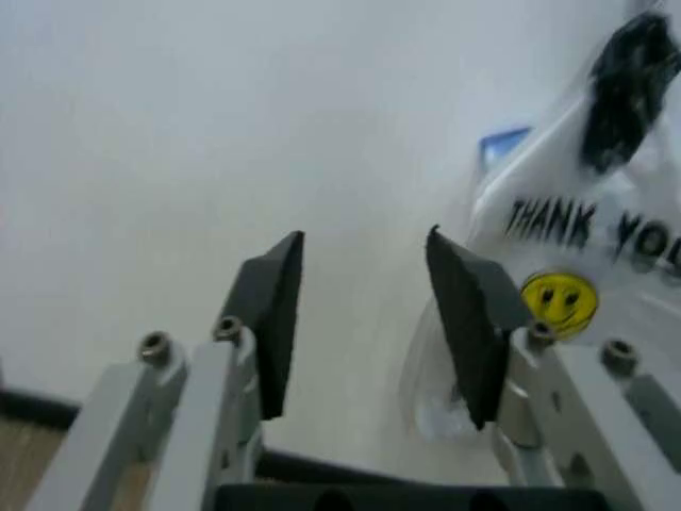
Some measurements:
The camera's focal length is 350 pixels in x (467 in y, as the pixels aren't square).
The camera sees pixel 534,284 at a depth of 44 cm.
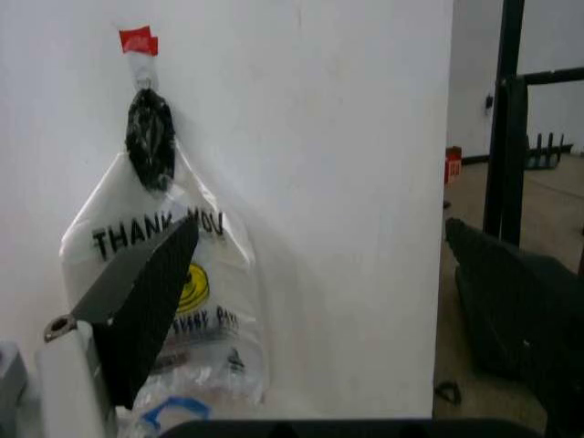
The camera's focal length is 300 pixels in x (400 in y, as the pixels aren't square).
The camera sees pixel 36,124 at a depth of 50 cm.
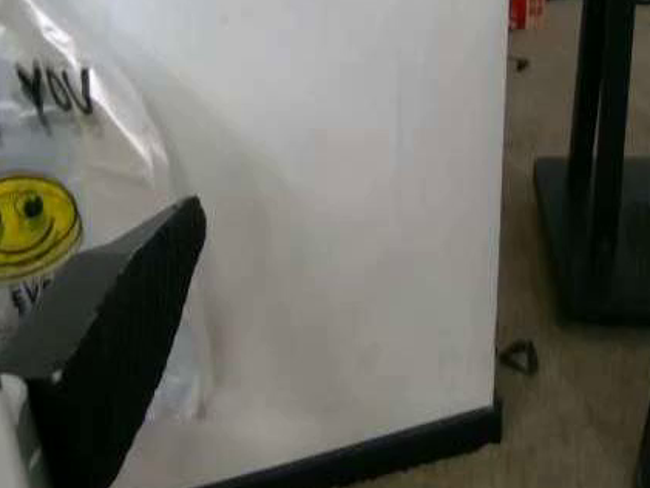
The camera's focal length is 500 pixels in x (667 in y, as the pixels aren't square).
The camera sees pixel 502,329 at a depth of 87 cm.
